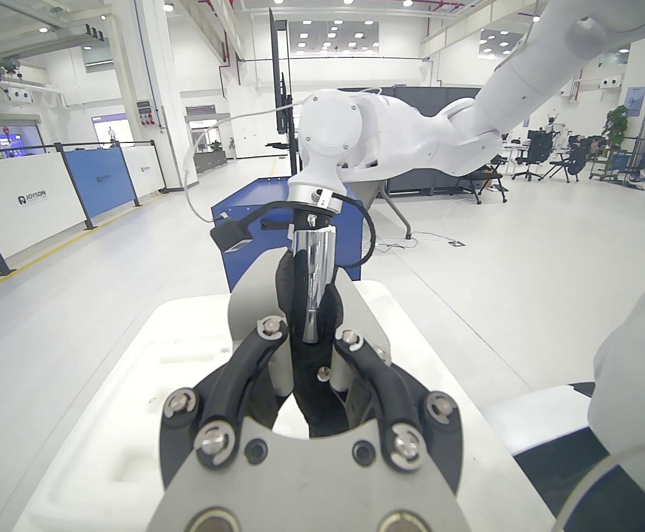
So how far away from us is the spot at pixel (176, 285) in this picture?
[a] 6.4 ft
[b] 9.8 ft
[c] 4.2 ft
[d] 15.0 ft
a
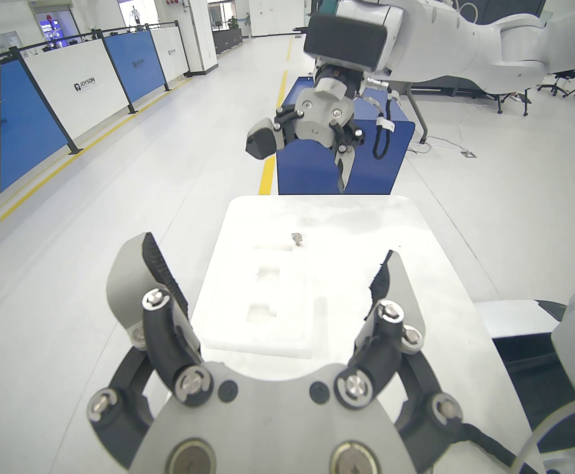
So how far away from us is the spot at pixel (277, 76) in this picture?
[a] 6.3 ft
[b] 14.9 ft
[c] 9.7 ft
b
